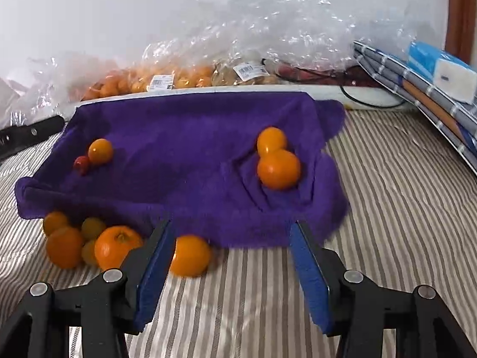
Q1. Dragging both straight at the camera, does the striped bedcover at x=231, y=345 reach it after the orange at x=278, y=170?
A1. no

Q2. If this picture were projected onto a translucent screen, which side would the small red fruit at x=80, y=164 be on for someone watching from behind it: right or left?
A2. right

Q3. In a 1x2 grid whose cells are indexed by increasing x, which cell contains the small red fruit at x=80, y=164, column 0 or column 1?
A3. column 0

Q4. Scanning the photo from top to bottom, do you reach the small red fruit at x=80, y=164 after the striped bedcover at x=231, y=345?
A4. no

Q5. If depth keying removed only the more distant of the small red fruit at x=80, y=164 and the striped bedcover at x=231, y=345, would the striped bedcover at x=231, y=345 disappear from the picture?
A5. no

